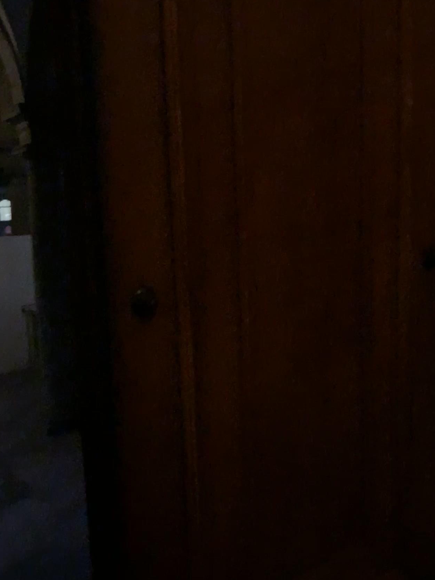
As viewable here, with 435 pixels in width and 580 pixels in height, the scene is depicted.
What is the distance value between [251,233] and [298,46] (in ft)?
1.56

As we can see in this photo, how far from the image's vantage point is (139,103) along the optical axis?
1.08m

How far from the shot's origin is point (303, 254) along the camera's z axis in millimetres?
1422

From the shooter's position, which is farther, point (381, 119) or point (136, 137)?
point (381, 119)

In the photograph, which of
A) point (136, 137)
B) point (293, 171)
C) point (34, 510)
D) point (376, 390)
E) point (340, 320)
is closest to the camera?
point (136, 137)

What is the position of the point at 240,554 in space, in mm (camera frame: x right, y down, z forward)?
(58, 653, 1386)

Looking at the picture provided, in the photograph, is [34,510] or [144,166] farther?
[34,510]

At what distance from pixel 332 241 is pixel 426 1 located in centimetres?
77

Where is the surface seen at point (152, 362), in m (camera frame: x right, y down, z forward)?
(-0.14, 0.15, 1.16)

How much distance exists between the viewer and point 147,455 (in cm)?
118

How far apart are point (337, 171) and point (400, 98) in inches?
12.7

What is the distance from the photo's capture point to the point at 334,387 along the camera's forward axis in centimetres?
154

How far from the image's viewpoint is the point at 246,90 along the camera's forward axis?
1.26 meters

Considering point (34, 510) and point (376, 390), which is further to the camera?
point (34, 510)

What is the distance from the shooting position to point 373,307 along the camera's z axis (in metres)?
1.60

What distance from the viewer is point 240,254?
1.28m

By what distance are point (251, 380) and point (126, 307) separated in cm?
40

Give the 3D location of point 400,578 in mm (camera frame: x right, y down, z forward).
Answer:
(574, 907, 1768)

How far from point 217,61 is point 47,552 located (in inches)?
152

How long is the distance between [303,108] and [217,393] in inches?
28.5

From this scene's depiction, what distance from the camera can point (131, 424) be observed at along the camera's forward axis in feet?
3.76

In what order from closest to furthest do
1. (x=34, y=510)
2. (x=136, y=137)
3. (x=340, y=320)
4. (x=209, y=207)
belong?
(x=136, y=137) → (x=209, y=207) → (x=340, y=320) → (x=34, y=510)

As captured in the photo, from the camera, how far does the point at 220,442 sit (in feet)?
4.28
